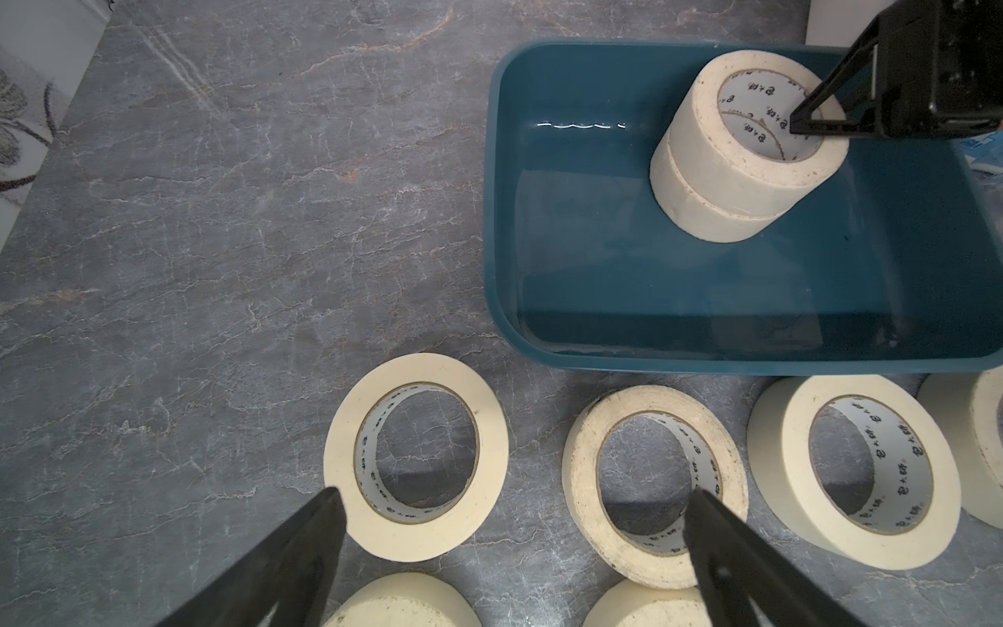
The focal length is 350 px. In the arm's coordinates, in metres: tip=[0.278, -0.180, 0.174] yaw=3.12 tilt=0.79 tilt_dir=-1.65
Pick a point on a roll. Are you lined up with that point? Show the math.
Roll: at (402, 532)
Where the gripper would land, going straight down: (497, 466)
Error right in the picture ≈ -0.056 m
Error up in the picture ≈ -0.034 m
Picture right, in the arm's axes = (cos(yaw), sin(yaw)) = (cos(3.12), sin(3.12)) = (-1.000, 0.022)
Picture up, in the arm's axes = (-sin(yaw), cos(yaw)) = (-0.022, -1.000)
Move = error right × picture right + error up × picture up = -0.056 × (-1.000, 0.022) + (-0.034) × (-0.022, -1.000) = (0.057, 0.033) m
Goal = tip + move = (0.278, -0.180) + (0.057, 0.033) = (0.335, -0.147) m
Distance to move = √(0.057² + 0.033²) = 0.066 m
Lined up (within 0.02 m)? 0.066 ≥ 0.02, so no
